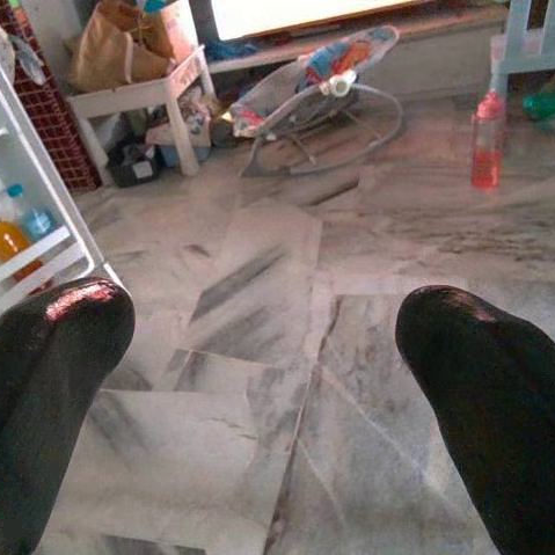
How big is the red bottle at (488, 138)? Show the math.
Actual size ≈ 28.0 cm
Opposite edges: (487, 189), (489, 92)
Size in the image = √((489 - 487)² + (189 - 92)²) = 97 px
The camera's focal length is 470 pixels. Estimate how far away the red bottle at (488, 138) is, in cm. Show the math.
Distance from the camera = focal length × actual size / size in the image = 470 × 28.0 / 97 = 135.7 cm
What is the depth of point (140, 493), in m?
0.915
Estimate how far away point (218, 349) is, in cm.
115.6
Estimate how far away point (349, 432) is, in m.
0.906
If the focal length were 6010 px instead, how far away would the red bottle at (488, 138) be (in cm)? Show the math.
Distance from the camera = focal length × actual size / size in the image = 6010 × 28.0 / 97 = 1734.8 cm
